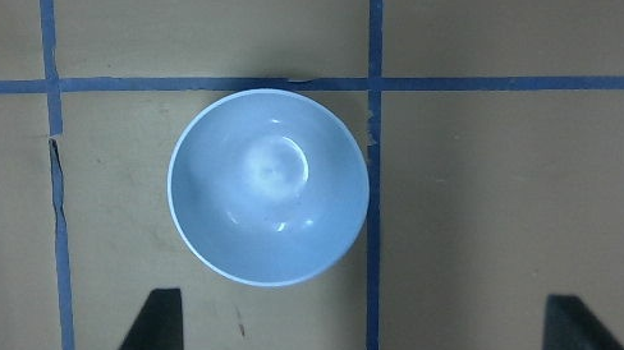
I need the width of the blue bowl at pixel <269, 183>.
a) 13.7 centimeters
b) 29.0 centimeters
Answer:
a) 13.7 centimeters
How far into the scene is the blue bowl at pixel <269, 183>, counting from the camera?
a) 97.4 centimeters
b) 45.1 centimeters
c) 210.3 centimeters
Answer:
b) 45.1 centimeters
